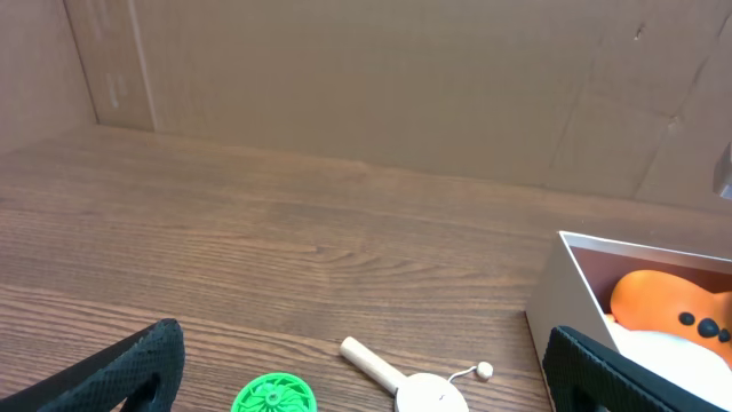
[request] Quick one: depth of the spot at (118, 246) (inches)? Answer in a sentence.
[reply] The distance between the lens and the spot at (118, 246) is 14.7 inches.
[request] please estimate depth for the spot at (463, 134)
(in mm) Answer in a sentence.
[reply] The spot at (463, 134) appears at a camera distance of 580 millimetres.
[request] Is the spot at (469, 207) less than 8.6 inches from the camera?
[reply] no
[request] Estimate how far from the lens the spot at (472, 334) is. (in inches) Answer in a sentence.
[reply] The camera sees the spot at (472, 334) at a depth of 12.7 inches.
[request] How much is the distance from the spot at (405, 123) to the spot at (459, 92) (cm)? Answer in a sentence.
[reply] The actual distance between the spot at (405, 123) and the spot at (459, 92) is close to 9.2 centimetres.
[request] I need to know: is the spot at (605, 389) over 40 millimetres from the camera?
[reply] yes
